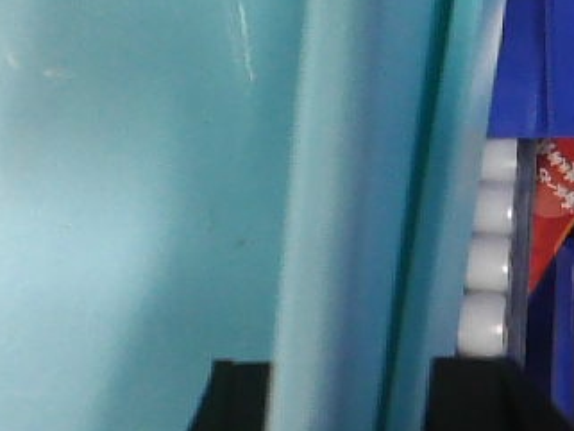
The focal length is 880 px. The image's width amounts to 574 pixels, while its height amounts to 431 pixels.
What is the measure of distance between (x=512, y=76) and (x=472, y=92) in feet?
1.047

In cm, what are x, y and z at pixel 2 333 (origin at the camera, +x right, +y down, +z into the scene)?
(-6.7, 2.8, 21.6)

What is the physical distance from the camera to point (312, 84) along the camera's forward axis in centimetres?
7.8

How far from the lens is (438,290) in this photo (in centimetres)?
10.3

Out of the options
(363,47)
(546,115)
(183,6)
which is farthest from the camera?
(546,115)

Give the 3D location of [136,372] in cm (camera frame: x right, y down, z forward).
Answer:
(-3.5, 3.7, 21.3)

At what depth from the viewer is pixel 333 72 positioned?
78 mm

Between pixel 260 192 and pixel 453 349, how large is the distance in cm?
10.2

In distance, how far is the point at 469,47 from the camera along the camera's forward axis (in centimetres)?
10.2

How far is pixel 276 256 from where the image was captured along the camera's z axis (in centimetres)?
21.2

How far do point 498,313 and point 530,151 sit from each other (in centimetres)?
9.9

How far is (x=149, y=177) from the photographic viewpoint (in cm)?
20.5

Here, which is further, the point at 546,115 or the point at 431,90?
the point at 546,115

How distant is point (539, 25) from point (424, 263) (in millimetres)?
299

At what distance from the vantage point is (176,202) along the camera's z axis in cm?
20.6

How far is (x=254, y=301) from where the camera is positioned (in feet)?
0.684

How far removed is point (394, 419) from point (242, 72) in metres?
0.122

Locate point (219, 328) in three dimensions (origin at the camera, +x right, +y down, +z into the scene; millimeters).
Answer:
(-16, 26, 208)

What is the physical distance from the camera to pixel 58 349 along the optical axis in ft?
0.703

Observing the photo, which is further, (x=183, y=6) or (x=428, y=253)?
(x=183, y=6)

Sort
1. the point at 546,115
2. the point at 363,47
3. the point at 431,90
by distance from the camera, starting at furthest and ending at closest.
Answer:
the point at 546,115
the point at 431,90
the point at 363,47

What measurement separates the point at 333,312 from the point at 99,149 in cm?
13.5

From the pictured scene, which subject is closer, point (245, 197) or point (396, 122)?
point (396, 122)
